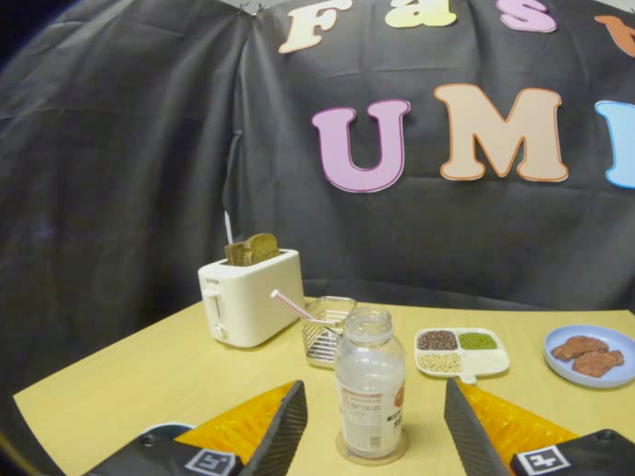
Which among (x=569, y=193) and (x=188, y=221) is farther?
(x=188, y=221)

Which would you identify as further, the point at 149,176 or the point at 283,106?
the point at 283,106

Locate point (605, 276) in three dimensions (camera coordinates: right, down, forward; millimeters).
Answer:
(684, 86, 477)

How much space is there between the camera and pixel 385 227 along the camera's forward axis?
815mm

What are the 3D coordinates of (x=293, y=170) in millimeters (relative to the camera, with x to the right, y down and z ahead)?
(-83, -252, 963)

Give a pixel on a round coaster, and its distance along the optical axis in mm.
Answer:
(372, 457), 222 mm

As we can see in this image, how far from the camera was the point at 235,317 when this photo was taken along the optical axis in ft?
1.649

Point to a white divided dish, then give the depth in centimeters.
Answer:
(461, 353), 38.8 centimeters

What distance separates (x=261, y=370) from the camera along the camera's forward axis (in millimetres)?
438

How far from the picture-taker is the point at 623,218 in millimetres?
445

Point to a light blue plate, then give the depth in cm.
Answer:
(594,356), 27.7 cm

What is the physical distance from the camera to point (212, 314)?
0.523 meters

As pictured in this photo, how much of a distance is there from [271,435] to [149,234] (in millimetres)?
890

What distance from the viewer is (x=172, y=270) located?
88.1 centimetres

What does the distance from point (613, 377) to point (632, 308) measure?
16.73 inches

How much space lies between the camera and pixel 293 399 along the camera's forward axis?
0.118 metres

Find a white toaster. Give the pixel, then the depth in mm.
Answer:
[249,296], 509 mm

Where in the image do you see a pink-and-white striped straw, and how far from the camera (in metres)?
(293, 305), 0.414 metres

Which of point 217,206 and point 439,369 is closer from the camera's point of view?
point 439,369

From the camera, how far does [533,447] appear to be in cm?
5.3

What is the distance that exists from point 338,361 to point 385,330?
4.7 cm

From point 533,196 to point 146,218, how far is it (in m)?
1.054

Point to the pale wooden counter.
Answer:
(154, 386)
